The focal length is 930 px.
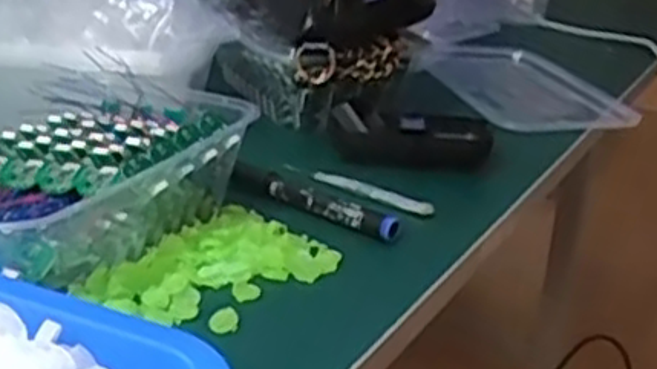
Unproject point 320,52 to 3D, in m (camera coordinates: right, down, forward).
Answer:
(-0.005, -0.089, 0.629)

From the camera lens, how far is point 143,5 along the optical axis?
0.605 meters

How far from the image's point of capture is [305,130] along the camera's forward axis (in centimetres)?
71.4

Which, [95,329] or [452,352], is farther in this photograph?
[452,352]

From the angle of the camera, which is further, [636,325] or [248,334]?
[636,325]

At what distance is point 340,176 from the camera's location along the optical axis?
0.603 metres

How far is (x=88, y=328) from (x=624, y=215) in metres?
1.306

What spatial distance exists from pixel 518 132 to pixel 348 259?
24.3 centimetres

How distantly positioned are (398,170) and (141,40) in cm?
18.8

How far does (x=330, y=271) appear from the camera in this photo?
495 mm

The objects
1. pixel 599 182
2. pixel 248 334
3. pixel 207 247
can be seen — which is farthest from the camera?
pixel 599 182

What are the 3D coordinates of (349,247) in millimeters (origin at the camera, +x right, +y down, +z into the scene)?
(12, 35, 520)

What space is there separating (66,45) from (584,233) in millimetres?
1150

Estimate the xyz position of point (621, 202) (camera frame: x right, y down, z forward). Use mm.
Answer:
(480, 30, 1512)

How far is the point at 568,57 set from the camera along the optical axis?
1038mm

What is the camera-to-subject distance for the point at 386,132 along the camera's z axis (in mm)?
626

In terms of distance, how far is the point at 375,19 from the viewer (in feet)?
2.172

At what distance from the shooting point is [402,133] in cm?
62.4

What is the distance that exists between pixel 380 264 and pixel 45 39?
0.278 meters

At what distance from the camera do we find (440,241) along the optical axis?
1.787 ft

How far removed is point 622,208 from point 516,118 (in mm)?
888

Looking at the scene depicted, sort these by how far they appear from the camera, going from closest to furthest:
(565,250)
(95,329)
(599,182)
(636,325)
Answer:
(95,329), (599,182), (565,250), (636,325)

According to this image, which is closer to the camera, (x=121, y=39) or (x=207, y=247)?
(x=207, y=247)
